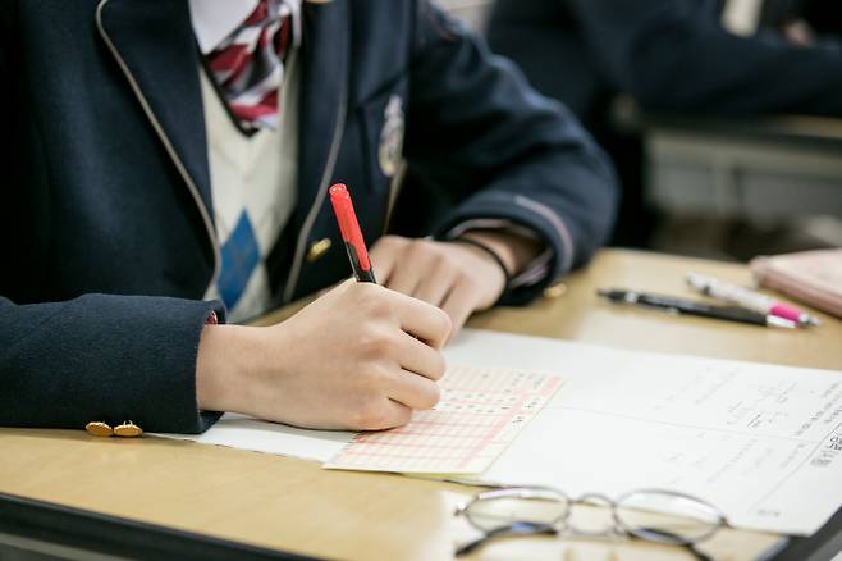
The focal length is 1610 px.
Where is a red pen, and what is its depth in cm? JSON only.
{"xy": [351, 233], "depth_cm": 87.9}
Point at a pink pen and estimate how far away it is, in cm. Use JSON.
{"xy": [749, 299], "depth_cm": 108.5}
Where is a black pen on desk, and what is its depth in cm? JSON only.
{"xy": [694, 309], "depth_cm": 107.3}
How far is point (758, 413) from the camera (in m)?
0.883
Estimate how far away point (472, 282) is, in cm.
103.9
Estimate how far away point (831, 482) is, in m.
0.800
